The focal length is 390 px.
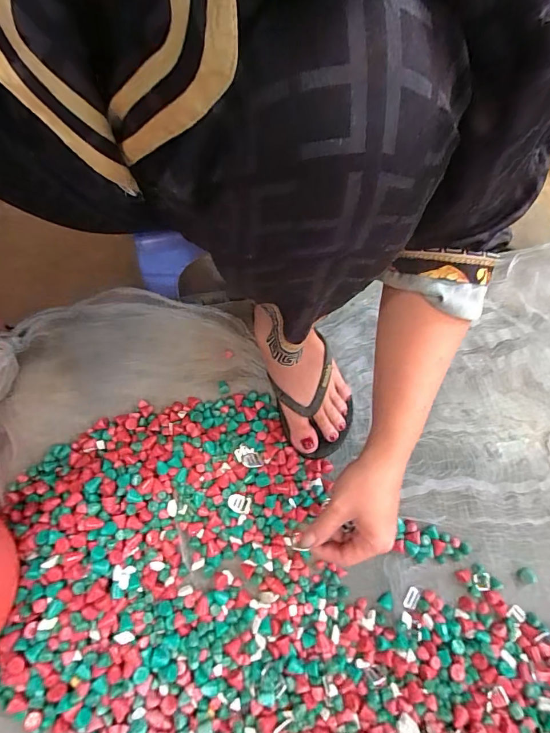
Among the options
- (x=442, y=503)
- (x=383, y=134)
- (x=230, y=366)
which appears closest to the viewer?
(x=383, y=134)

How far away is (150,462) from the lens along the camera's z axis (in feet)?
1.459

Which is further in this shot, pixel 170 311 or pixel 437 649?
pixel 170 311

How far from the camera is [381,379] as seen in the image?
362mm

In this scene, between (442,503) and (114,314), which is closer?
(442,503)

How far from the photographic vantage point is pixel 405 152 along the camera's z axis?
165 mm

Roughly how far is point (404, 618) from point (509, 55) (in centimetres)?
46.8

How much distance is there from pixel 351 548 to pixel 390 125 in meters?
0.326

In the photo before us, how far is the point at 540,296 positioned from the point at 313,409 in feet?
1.274

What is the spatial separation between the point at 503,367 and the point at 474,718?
37.7cm

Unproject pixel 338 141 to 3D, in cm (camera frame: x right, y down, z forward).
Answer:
(2.6, -9.0, 15.6)

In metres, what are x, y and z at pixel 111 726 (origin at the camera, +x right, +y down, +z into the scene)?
(-0.151, 0.331, 0.358)

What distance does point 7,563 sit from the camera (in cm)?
37.8

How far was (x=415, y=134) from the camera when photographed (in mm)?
162

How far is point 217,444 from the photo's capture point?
470mm

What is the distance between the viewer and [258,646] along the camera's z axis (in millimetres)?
397

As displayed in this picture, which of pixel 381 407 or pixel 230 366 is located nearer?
pixel 381 407

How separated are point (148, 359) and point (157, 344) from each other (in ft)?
0.077

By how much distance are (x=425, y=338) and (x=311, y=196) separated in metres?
0.196

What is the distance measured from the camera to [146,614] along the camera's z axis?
1.279ft

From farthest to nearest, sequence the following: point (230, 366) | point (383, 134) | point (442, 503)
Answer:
point (230, 366), point (442, 503), point (383, 134)

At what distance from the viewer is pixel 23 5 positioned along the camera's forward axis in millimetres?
142

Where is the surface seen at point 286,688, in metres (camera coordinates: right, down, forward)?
(0.011, 0.312, 0.379)
